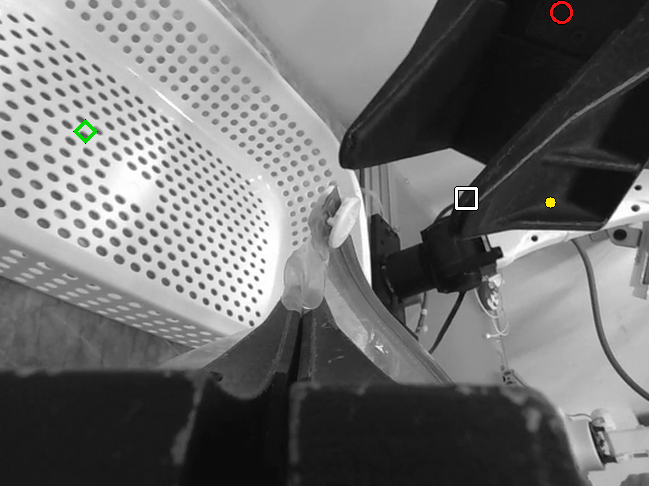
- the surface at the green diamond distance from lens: 29.4cm
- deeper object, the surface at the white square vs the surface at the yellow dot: the surface at the yellow dot
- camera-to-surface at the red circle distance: 15.7cm
